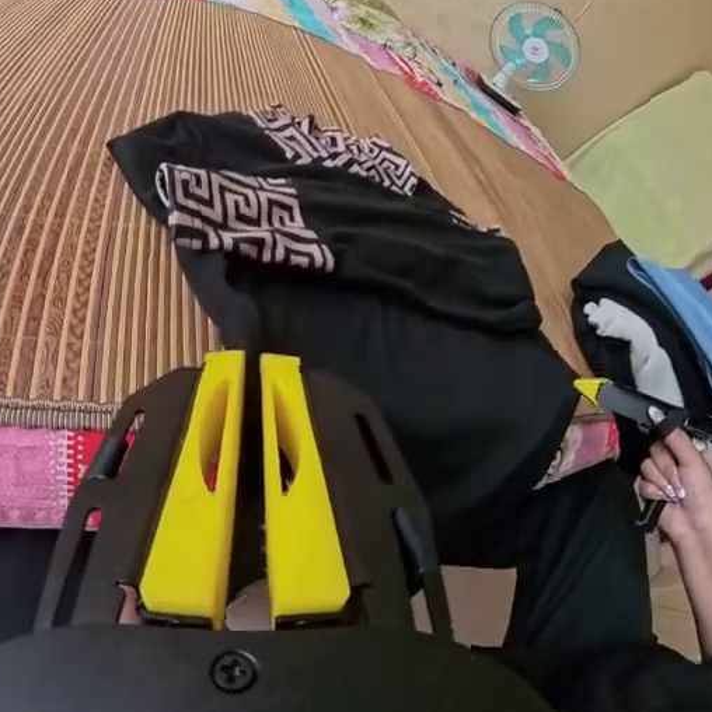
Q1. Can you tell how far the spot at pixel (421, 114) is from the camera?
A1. 744 mm.

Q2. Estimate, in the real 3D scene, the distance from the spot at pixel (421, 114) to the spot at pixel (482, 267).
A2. 495 mm.

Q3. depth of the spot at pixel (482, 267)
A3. 443 mm.

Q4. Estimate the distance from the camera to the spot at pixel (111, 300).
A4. 207 mm.

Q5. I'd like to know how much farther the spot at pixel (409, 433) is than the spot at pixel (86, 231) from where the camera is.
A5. 82 mm.

